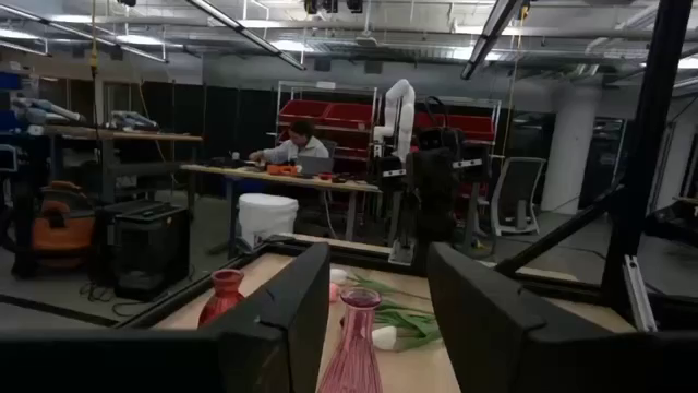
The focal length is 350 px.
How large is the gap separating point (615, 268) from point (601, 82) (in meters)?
4.823

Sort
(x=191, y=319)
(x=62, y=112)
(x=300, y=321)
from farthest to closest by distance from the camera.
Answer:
(x=62, y=112)
(x=191, y=319)
(x=300, y=321)

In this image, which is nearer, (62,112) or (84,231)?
(84,231)

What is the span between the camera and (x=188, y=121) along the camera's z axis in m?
4.434

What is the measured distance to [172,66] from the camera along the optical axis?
4.945 m

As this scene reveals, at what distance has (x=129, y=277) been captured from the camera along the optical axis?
2196 millimetres

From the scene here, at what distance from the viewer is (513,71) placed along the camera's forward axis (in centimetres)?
454.7

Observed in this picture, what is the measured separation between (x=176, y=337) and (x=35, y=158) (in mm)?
4084

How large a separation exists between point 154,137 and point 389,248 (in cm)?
318.7

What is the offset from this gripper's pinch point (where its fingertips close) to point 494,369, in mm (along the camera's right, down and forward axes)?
(18, 14, -41)

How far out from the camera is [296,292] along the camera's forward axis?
0.237 ft

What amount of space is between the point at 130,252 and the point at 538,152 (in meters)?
4.537

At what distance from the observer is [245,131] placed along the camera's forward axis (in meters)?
4.162

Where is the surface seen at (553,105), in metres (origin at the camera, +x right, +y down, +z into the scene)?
(2.581, -1.201, 4.474)

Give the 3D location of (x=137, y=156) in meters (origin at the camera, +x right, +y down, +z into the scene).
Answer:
(-2.145, -0.431, 3.527)

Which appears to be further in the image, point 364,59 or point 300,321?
point 364,59

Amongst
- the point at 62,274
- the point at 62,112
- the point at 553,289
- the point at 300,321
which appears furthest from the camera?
the point at 62,112

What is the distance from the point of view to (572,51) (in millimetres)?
3984

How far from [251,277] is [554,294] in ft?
1.958

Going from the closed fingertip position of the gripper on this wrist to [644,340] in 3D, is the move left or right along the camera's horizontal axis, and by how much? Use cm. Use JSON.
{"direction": "right", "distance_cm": 2.2}

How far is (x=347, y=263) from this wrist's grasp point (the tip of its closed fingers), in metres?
0.684

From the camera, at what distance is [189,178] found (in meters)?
3.577

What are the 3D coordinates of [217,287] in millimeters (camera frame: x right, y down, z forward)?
(-150, 99, 394)

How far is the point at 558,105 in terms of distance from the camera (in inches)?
175.84

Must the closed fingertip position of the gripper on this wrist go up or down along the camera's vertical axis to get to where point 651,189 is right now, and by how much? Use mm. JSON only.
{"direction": "up", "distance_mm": 37}

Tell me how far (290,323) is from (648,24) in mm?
4776

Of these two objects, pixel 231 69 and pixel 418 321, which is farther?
pixel 231 69
